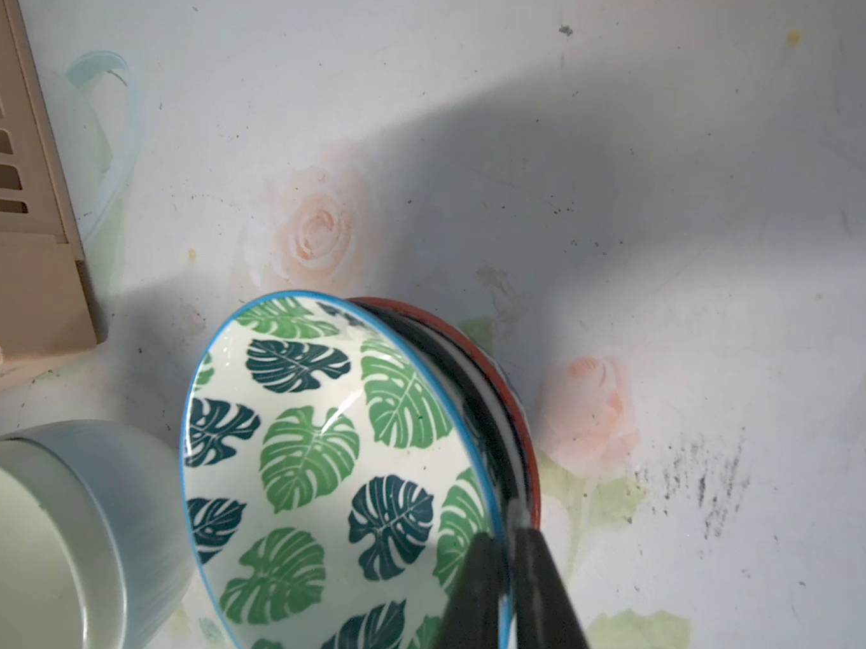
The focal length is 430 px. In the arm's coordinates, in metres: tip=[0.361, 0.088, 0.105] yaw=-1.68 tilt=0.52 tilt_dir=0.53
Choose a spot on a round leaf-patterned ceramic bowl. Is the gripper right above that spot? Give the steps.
Round leaf-patterned ceramic bowl: pixel (340, 494)
Spot straight below the gripper: (571, 415)
Gap right in the image ≈ -0.079 m
Gap up in the image ≈ -0.022 m
Image right, in the arm's axes = (cos(yaw), sin(yaw)) = (cos(-1.68), sin(-1.68)) = (-0.109, -0.994)
Image up, in the arm's axes = (-sin(yaw), cos(yaw)) = (0.994, -0.109)
Move = gap right · image right + gap up · image up = -0.079 · (-0.109, -0.994) + (-0.022) · (0.994, -0.109) = (-0.013, 0.081) m
Target = tip + move = (0.361, 0.088) + (-0.013, 0.081) = (0.348, 0.169) m
Distance to move = √((-0.013)² + 0.081²) = 0.082 m
Lined up (within 0.02 m)? 0.082 ≥ 0.02, so no
